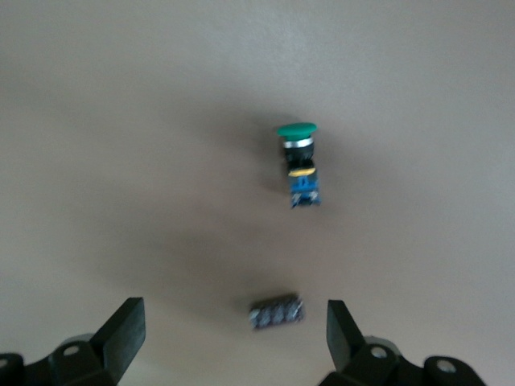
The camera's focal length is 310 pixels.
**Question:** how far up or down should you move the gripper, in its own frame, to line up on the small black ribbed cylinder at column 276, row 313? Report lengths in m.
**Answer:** 0.105 m down

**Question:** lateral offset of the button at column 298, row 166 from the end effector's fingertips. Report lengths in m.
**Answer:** 0.049 m to the right

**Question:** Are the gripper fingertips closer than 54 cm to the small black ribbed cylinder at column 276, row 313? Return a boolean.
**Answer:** true

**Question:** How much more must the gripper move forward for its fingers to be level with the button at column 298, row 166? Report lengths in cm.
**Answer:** 14.5 cm

